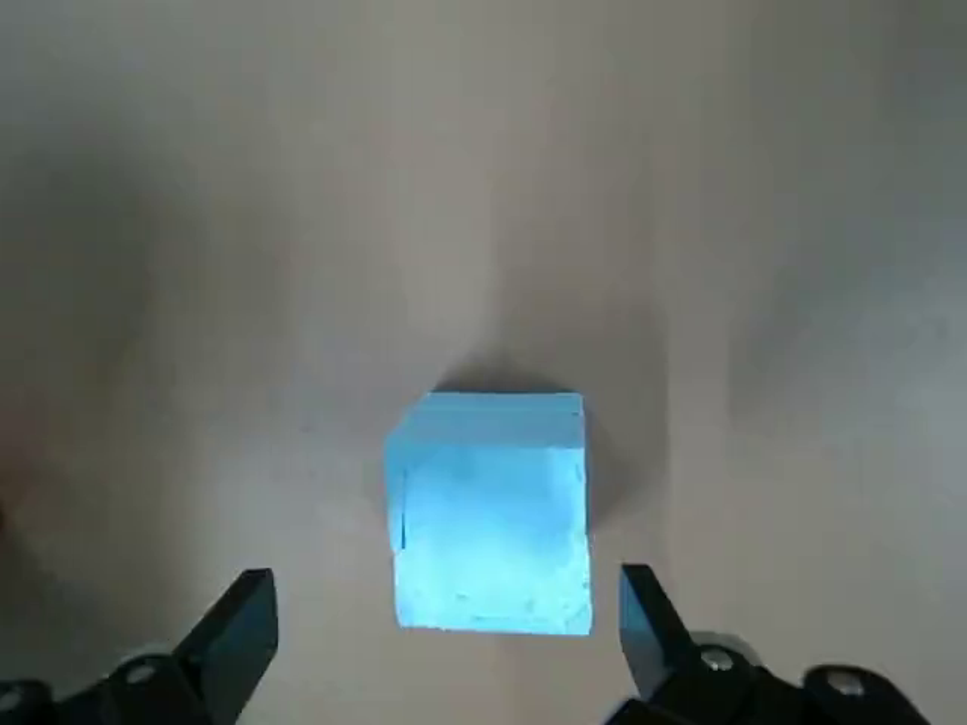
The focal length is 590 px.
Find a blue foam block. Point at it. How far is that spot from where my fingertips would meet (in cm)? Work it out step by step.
Where the fingertips would meet: at (453, 570), depth ≈ 15.6 cm
Blue foam block: at (491, 512), depth ≈ 15.7 cm
Ahead = object depth − fingertip depth = 15.7 − 15.6 = 0.1 cm
Right of the fingertips ≈ 1.0 cm
Down from the fingertips ≈ -1.5 cm
Distance = √(ahead² + right² + down²) = √(0.1² + 1.0² + (-1.5)²) = 1.8 cm
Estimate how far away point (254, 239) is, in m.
0.214
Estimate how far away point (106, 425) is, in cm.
23.7
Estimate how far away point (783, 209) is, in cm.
19.1
